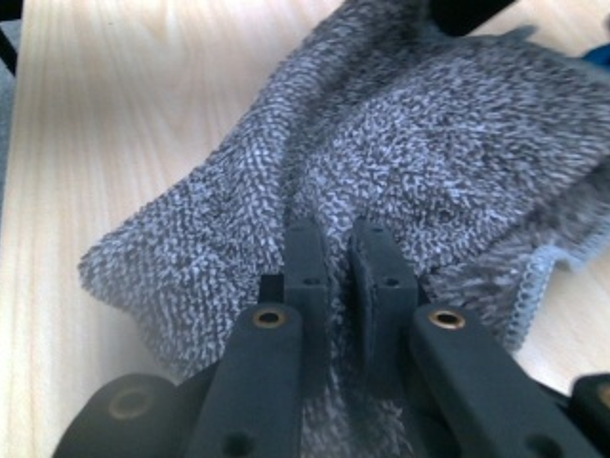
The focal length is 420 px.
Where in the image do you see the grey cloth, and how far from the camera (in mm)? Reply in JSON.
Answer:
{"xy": [391, 155], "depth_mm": 127}

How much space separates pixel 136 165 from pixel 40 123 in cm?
5.6

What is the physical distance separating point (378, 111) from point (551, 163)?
5.6 centimetres

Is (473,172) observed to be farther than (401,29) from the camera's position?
No

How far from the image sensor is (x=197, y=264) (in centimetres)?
10.2

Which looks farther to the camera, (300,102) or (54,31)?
(54,31)

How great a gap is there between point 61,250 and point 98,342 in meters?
0.04

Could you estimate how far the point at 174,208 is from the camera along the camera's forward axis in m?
0.11

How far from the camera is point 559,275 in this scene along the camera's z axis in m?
0.14

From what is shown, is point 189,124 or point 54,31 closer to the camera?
point 189,124

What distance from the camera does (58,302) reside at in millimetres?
136

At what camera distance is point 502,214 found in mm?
108

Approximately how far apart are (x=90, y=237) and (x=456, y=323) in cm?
13.1

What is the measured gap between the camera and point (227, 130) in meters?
0.17

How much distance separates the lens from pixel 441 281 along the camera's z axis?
0.11 meters

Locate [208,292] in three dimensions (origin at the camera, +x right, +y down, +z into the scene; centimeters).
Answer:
(-2.3, 1.5, 9.7)

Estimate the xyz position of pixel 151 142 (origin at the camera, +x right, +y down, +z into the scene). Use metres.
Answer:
(-0.065, -0.037, 0.173)

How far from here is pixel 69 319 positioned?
13.3 centimetres
